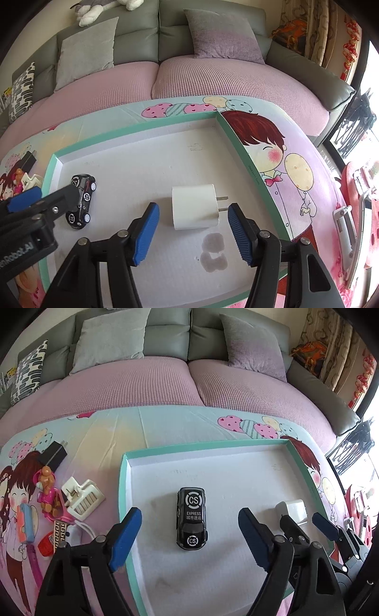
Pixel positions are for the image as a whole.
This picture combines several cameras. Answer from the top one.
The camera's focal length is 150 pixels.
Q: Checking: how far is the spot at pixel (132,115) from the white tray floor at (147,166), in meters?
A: approx 0.137 m
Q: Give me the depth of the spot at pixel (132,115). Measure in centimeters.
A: Somewhere near 25.8 cm.
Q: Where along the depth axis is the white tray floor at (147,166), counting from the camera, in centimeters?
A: It's 18.6 cm away.
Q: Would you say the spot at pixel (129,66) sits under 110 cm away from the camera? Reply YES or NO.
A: YES.
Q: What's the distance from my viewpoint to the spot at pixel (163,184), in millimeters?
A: It's roughly 172 mm from the lens.
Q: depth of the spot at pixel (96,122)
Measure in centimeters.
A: Looks like 25.3 cm.
